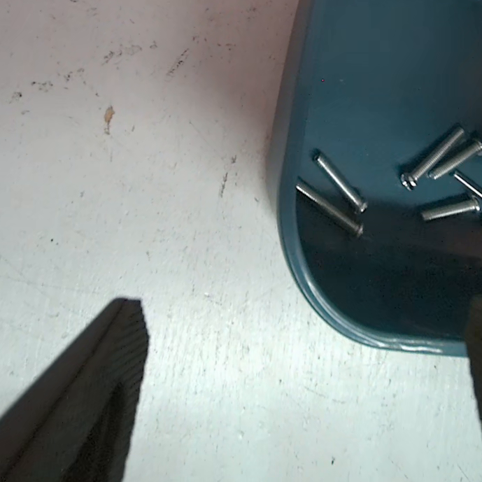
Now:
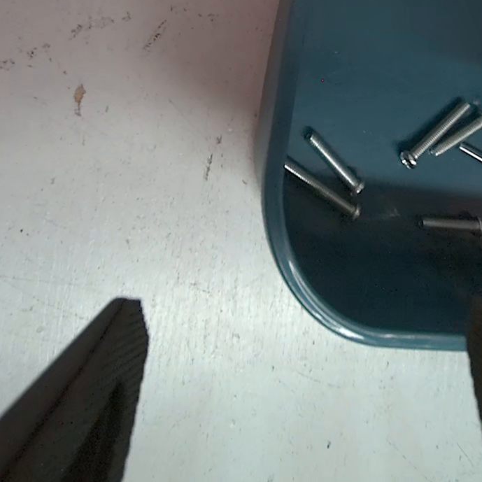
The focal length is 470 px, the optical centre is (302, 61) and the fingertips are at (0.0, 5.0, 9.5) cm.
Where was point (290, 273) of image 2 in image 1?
[302, 277]
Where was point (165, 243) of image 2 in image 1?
[182, 256]
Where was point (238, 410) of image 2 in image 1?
[247, 422]
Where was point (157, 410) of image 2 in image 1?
[170, 419]
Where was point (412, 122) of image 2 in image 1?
[412, 146]
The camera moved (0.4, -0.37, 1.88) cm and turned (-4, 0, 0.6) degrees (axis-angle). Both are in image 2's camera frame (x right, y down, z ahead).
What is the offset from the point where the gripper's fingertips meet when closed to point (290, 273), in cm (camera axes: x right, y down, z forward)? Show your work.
In image 1: (302, 277)
Lens distortion: small
With the camera's turn undone = (302, 277) rotated by (4, 0, -0.6) degrees = (304, 238)
Disparity in y = 238 − 273 = -35 px
Pixels from centre = 238 − 61 = 177 px
Depth = (focal length × move down − pixels from centre × move ahead) ÷ disparity = (470 × (-0.37) − 177 × 1.88) ÷ (-35) = (-173.9 − 332.76) ÷ (-35) = -506.66 ÷ (-35) = 14.5 cm
Right of the camera ≈ -0.4 cm
Down from the camera ≈ 6.1 cm
From the fingertips = (right, down, depth) − fingertips = (-0.4, 6.1, 14.5) − (0.0, 5.0, 9.5) = (-0.4, 1.1, 5.0) cm
Between the fingers? no
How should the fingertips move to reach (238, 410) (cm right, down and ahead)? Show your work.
In image 1: (247, 422)
Lens distortion: small
With the camera's turn undone = (247, 422) rotated by (4, 0, -0.6) degrees = (253, 373)
Disparity in y = 373 − 410 = -37 px
Pixels from centre = 373 − 61 = 312 px
Depth = (focal length × move down − pixels from centre × move ahead) ÷ disparity = (470 × (-0.37) − 312 × 1.88) ÷ (-37) = (-173.9 − 586.56) ÷ (-37) = -760.46 ÷ (-37) = 20.6 cm
Right of the camera ≈ -2.8 cm
Down from the camera ≈ 14.3 cm
From the fingertips = (right, down, depth) − fingertips = (-2.8, 14.3, 20.6) − (0.0, 5.0, 9.5) = (-2.8, 9.3, 11.1) cm
Between the fingers? no
